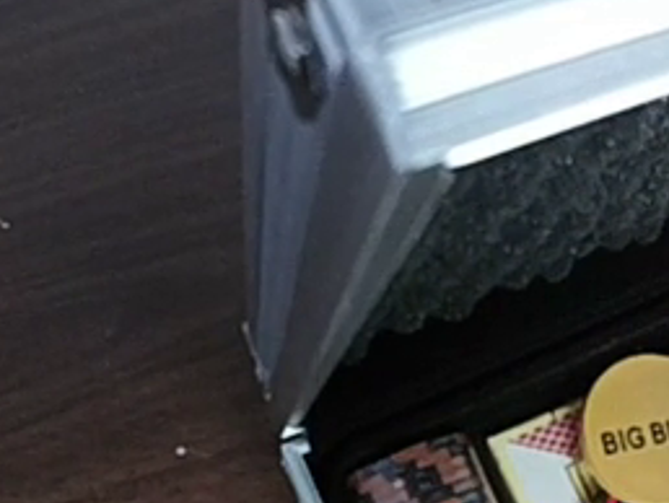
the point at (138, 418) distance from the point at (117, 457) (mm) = 15
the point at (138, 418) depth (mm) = 282
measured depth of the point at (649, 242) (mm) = 267
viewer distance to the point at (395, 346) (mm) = 249
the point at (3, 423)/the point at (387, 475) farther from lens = point at (3, 423)
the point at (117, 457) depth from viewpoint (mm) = 276
